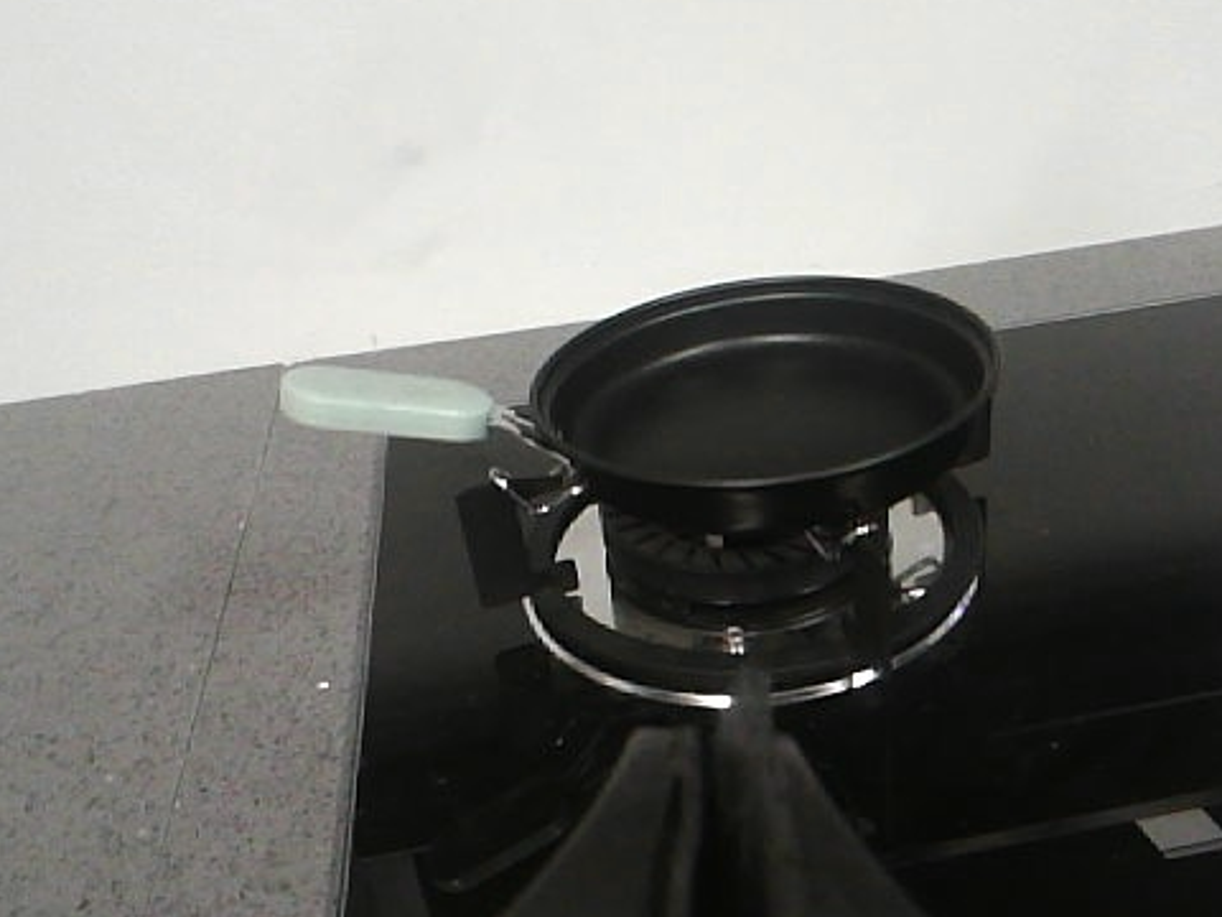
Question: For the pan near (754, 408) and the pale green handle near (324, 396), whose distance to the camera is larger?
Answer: The pan, by depth.

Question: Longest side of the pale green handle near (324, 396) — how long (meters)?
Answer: I'd put the pale green handle near (324, 396) at 0.063 m.

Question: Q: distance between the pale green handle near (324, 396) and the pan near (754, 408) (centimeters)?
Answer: 16.1 cm or so.

